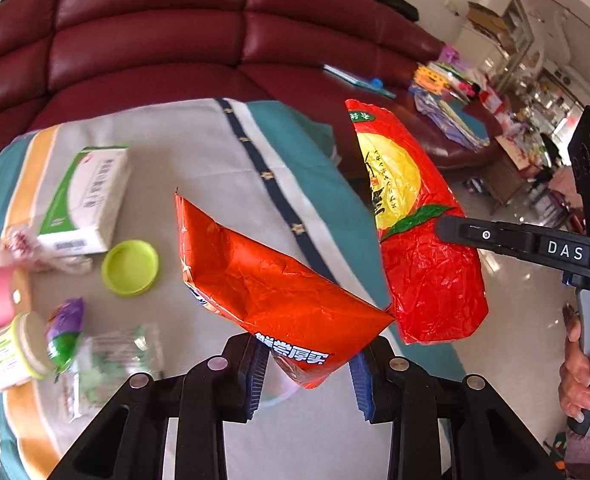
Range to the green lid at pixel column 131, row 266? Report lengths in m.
0.217 m
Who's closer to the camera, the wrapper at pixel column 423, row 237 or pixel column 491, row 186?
the wrapper at pixel column 423, row 237
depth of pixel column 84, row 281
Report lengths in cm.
19.2 cm
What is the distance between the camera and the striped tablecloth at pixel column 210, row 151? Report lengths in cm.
34.1 cm
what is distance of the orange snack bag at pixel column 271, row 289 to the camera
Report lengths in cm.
9.0 cm
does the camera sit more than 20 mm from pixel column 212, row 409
yes
